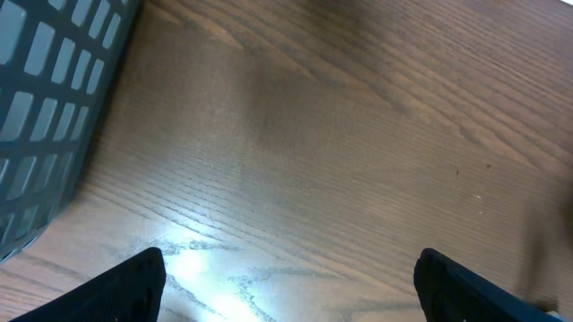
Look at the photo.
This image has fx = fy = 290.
> what depth is the surface at 99,287 at
Give it in centimeters.
I'd estimate 6.7 cm.
> What's the straight distance from the surface at 324,64 over to the surface at 289,154 in centimeters?
I'd say 9.6 cm.
> For the log: distance between the surface at 153,207 and the surface at 157,174 in centimeters?
approx 3.2 cm
> Range to the surface at 153,207 in centimeters?
Close to 27.5 cm.
> For this image, determine the depth of the surface at 405,63. Give it in centimeters.
Around 29.9 cm.
> I want to know how far the surface at 289,154 is from the camera. Give it in centimeters.
It's about 28.9 cm away.
> Tell me if the surface at 324,64 is nearer to the camera than 60 cm.
yes
> So how far away from us is the surface at 144,216 in this picture in centimeters?
Roughly 27.4 cm from the viewpoint.
